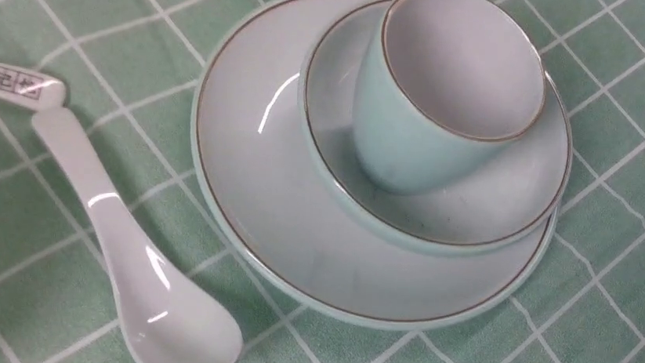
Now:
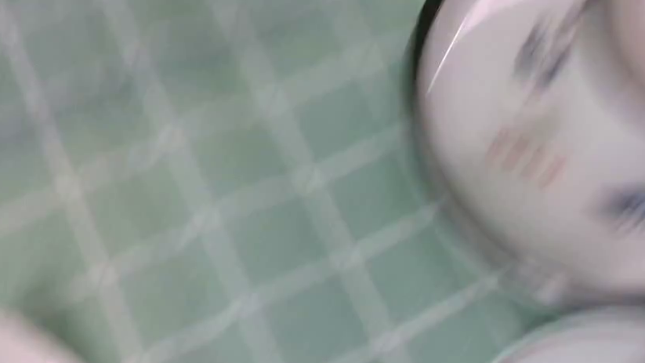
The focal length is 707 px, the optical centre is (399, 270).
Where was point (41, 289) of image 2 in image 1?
out of view
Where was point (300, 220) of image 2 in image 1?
out of view
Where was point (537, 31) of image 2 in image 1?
out of view
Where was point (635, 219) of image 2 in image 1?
out of view
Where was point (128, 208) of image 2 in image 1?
out of view
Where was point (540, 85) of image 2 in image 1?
out of view
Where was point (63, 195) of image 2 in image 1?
out of view
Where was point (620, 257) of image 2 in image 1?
out of view
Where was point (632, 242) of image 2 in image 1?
out of view
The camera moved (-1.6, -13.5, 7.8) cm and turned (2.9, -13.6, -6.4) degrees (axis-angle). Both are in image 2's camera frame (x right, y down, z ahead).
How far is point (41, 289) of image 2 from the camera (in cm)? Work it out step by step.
In image 1: out of view, so can't triangulate
Depth ≈ 28.1 cm
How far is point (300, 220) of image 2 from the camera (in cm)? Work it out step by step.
In image 1: out of view, so can't triangulate
Depth ≈ 30.2 cm
